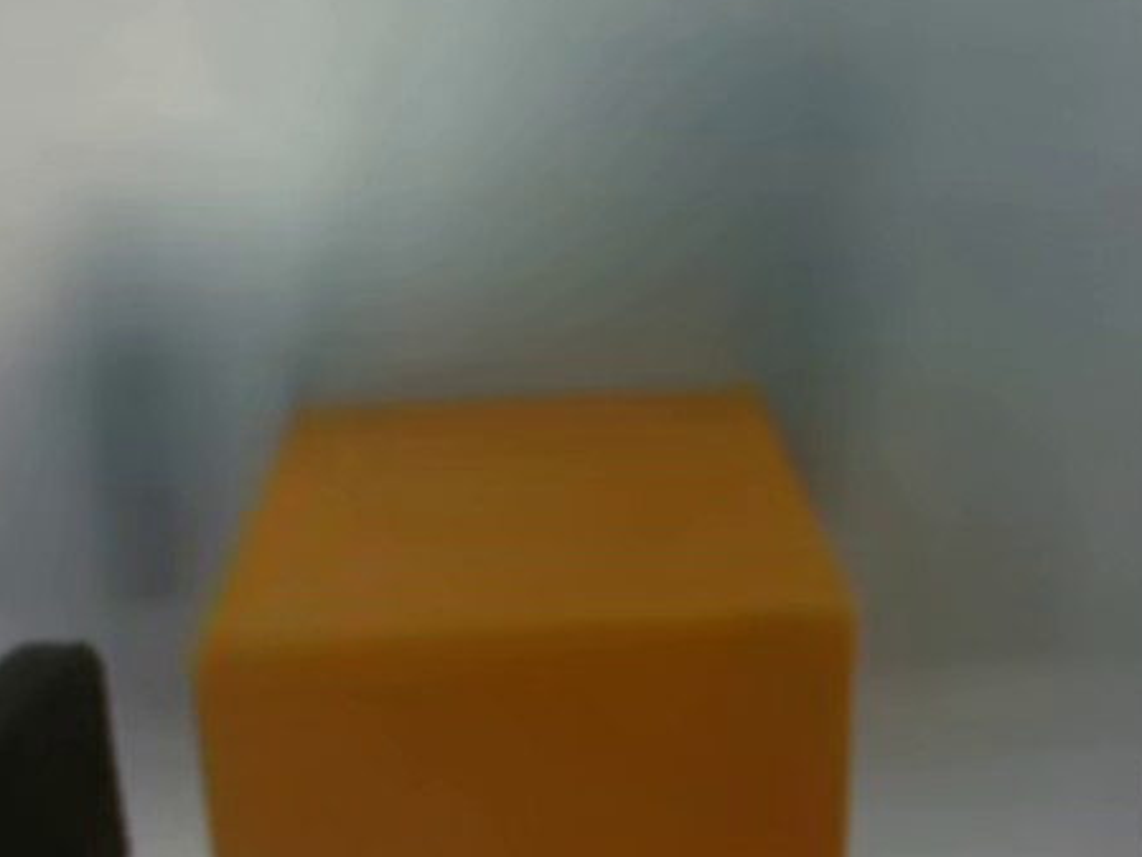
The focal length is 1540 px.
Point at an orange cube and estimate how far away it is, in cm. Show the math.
Position in the image: (527, 642)
Edges: (202, 654), (853, 654)
Size in the image = 853 − 202 = 651 px
Actual size ≈ 3.9 cm
Depth = focal length × actual size / size in the image = 1540 × 3.9 / 651 = 9.2 cm
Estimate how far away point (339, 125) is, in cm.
12.7
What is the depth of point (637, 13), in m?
0.126
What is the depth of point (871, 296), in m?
0.133
